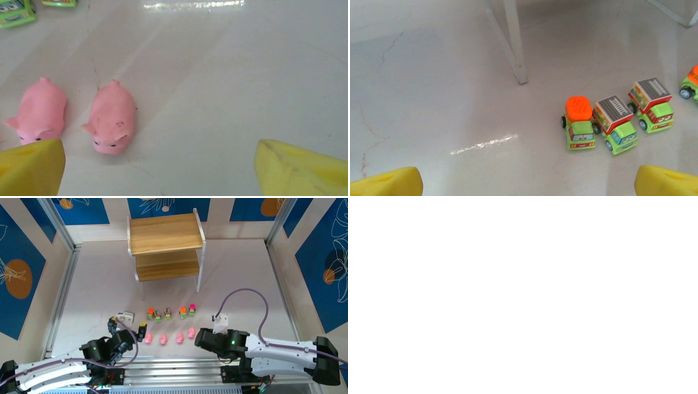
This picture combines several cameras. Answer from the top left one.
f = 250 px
The depth at the end pink plastic pig near 110,118 is 6.3 in.
Measured across, the end pink plastic pig near 110,118 comes to 1.3 in.
